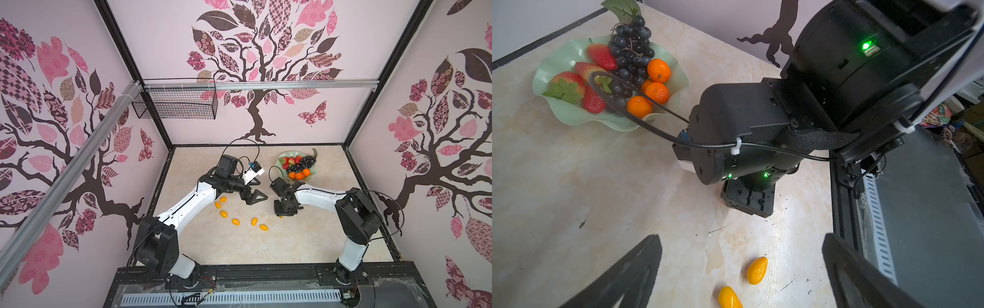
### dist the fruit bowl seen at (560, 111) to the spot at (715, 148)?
294 mm

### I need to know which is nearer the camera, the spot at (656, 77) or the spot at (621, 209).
The spot at (621, 209)

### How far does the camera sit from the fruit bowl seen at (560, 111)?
252 mm

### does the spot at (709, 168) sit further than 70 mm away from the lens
Yes

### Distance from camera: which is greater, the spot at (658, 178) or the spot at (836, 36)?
The spot at (658, 178)

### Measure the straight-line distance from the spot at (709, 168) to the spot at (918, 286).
488 mm

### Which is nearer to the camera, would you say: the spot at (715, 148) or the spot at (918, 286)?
The spot at (715, 148)

